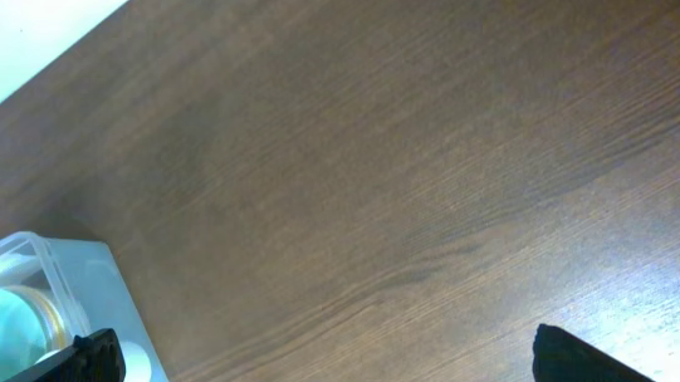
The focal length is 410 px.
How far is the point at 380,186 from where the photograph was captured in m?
0.38

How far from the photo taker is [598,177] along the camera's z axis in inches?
13.74

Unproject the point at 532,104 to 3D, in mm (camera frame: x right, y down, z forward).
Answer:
(166, -75, 364)

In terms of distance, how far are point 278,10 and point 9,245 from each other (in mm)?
332

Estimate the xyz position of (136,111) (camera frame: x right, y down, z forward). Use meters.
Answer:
(-0.222, -0.087, 0.433)

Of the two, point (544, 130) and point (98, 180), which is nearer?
point (544, 130)

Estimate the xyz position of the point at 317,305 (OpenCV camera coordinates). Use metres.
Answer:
(-0.022, 0.108, 0.379)

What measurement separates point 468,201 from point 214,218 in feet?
0.80

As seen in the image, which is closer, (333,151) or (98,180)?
(333,151)

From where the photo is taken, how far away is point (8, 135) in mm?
461

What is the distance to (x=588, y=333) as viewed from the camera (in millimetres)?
338

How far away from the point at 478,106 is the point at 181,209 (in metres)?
0.30

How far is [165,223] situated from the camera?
41.4 cm

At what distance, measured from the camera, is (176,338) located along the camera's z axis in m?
0.40

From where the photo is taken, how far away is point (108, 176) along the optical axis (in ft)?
1.42

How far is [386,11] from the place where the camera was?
0.40 meters

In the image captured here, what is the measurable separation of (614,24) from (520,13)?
75 mm

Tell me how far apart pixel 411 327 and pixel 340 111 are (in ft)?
0.69

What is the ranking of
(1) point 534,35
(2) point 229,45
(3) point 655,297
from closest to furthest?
(3) point 655,297 < (1) point 534,35 < (2) point 229,45

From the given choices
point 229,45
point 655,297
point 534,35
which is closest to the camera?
point 655,297

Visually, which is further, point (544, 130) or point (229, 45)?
point (229, 45)

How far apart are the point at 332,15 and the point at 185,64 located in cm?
16.3

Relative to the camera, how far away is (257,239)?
0.40 metres
